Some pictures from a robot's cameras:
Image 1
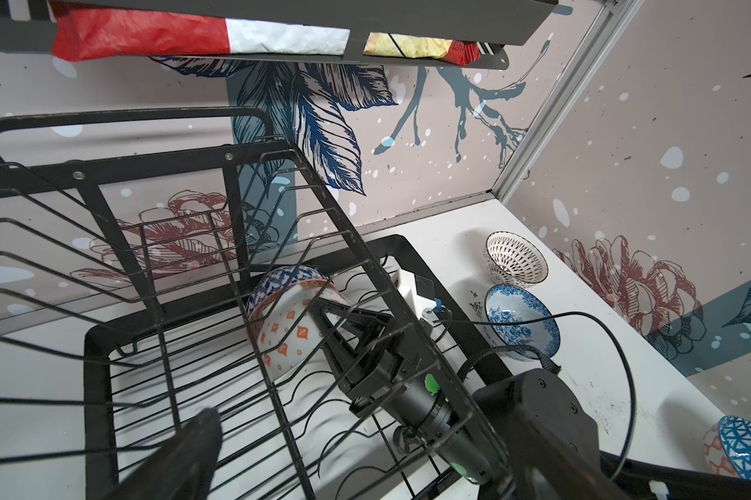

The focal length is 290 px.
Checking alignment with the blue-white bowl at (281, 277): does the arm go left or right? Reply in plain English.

That's left.

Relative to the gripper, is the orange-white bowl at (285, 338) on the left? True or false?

true

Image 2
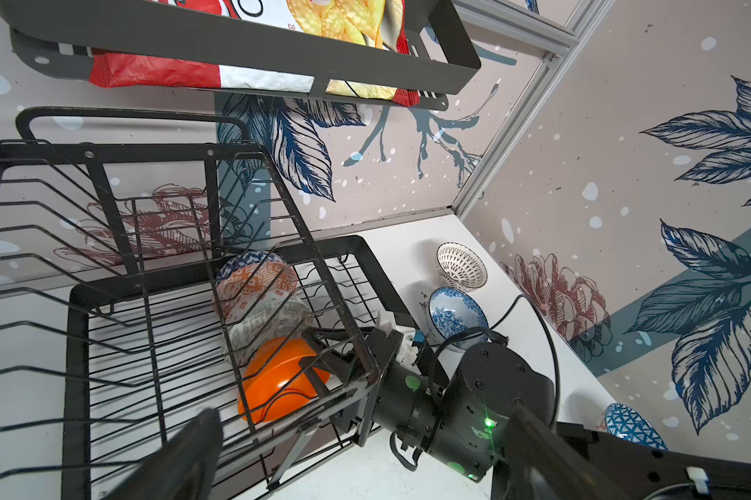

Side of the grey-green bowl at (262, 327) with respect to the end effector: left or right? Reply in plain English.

Hmm, left.

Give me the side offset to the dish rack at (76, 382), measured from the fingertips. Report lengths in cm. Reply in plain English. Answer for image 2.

Approximately 29.8 cm to the left.

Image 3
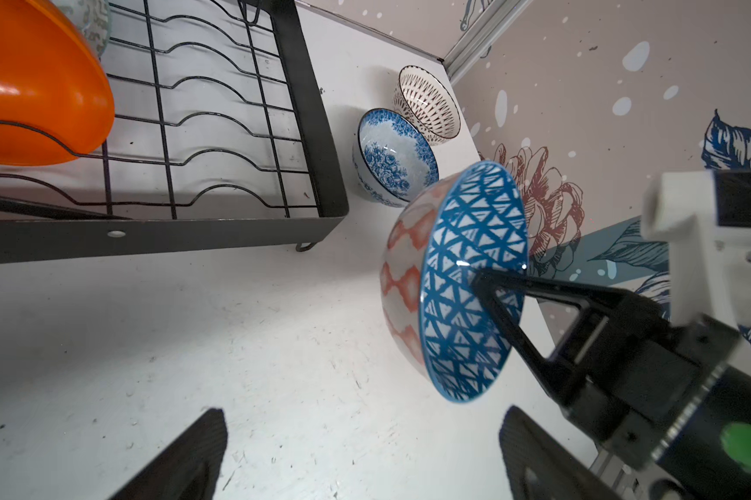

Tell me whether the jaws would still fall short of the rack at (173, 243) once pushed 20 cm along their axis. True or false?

false

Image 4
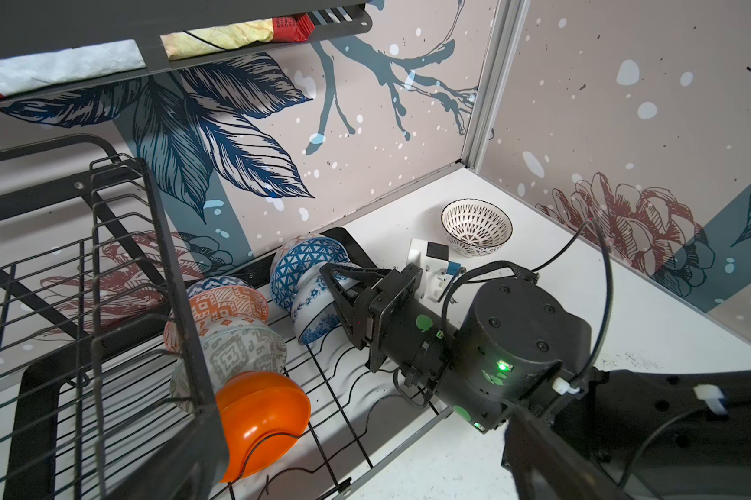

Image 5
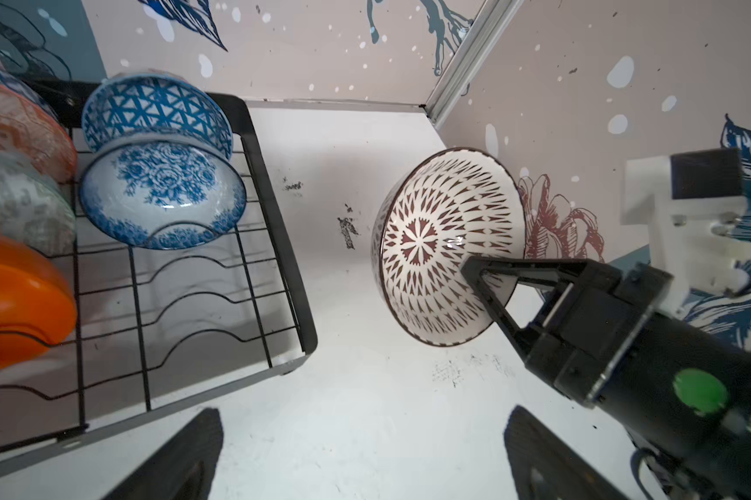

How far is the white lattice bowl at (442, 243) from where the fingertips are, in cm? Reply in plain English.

About 15.9 cm from the white lattice bowl at (442, 243).

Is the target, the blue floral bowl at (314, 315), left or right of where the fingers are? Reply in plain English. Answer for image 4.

Left, no doubt.

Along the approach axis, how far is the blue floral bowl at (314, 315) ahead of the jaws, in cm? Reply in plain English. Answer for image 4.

18.7 cm or so.

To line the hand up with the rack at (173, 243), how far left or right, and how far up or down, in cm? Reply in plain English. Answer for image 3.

Correction is 12.7 cm to the left and 0.3 cm up.

